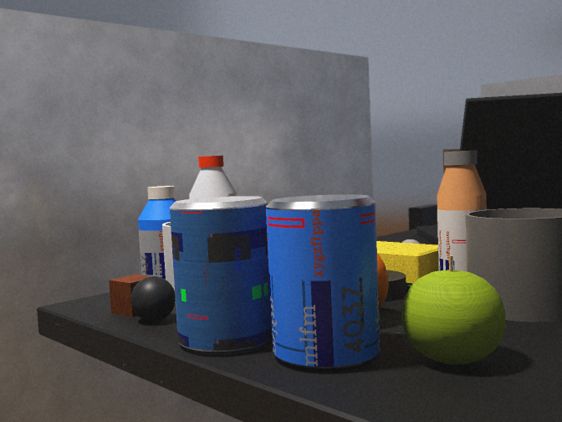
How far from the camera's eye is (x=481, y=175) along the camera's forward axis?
2.466ft

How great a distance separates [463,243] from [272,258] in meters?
0.25

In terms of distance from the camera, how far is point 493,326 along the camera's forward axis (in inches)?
14.52

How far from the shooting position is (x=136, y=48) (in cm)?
102.7

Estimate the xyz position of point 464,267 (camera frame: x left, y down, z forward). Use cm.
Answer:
(-17.2, 5.3, 57.0)

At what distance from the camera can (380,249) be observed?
0.64 meters

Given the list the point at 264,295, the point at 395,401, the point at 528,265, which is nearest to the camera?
the point at 395,401

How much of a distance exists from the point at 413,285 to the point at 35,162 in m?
0.70

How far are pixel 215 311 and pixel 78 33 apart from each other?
0.70m

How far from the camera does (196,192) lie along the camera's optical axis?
691mm

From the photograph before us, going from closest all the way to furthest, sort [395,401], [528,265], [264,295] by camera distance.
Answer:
[395,401], [264,295], [528,265]

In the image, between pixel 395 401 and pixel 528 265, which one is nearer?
pixel 395 401

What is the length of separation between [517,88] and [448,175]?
2.533 ft

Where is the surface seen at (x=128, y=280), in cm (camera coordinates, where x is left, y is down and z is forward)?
(14.4, 6.5, 55.4)

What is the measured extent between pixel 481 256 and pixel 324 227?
0.629 ft

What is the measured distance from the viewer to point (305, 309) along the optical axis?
0.38 metres

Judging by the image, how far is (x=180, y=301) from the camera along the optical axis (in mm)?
432

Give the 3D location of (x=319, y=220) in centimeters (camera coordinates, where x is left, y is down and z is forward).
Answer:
(-2.4, 0.6, 37.2)

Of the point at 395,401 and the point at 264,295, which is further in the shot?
the point at 264,295

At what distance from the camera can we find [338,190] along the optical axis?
1.44 metres

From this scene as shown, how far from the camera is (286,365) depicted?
39.9 centimetres

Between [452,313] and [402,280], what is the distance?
209 millimetres
